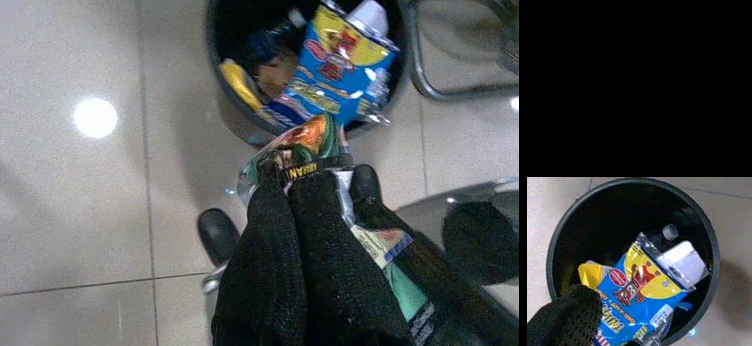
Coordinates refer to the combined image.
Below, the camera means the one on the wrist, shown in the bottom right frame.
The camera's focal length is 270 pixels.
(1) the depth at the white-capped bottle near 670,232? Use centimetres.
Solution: about 51.1 centimetres
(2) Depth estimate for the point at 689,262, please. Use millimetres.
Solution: about 383 millimetres
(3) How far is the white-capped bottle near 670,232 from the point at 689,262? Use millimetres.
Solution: about 141 millimetres
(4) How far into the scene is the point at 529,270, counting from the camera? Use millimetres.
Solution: about 732 millimetres
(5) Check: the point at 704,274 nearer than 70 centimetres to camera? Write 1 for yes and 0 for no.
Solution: 1
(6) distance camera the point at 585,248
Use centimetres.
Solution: about 48.8 centimetres
